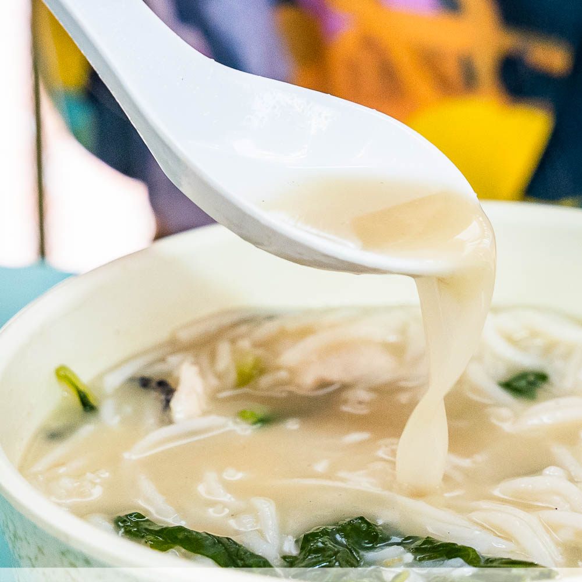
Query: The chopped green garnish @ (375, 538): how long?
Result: around 53 millimeters
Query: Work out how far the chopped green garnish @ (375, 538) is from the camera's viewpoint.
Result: around 295 millimeters
